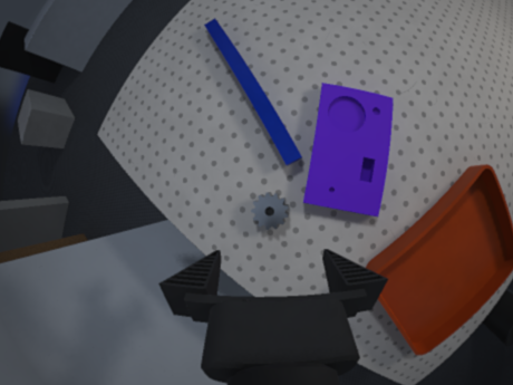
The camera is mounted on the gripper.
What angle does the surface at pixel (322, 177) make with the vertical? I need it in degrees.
90
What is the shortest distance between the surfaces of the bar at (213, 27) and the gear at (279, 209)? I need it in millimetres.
30
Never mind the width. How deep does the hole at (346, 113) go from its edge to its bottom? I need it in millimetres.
4
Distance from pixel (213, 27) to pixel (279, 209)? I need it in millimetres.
249
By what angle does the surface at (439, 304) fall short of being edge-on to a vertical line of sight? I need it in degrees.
90
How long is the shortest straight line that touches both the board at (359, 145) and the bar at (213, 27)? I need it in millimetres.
9
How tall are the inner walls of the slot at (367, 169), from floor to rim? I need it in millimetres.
11
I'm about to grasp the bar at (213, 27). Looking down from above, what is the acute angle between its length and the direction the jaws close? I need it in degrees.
62
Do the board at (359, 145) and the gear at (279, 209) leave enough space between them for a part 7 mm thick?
Yes.
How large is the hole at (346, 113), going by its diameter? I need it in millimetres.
40
